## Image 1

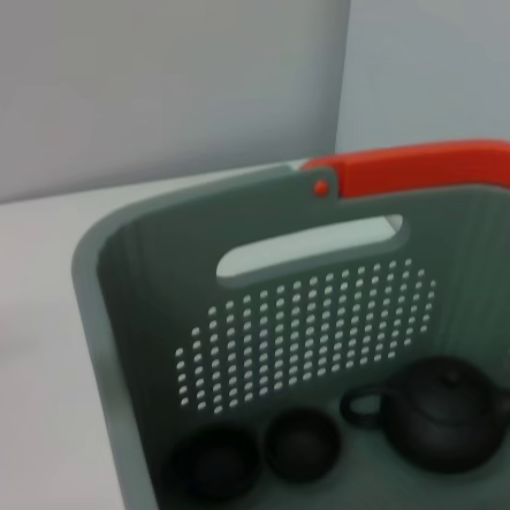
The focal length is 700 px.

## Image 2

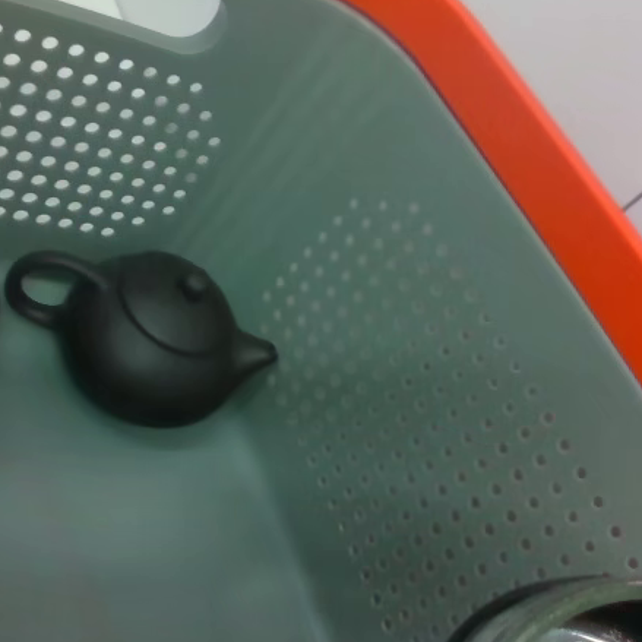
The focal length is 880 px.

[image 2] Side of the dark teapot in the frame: left.
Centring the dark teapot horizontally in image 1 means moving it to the left.
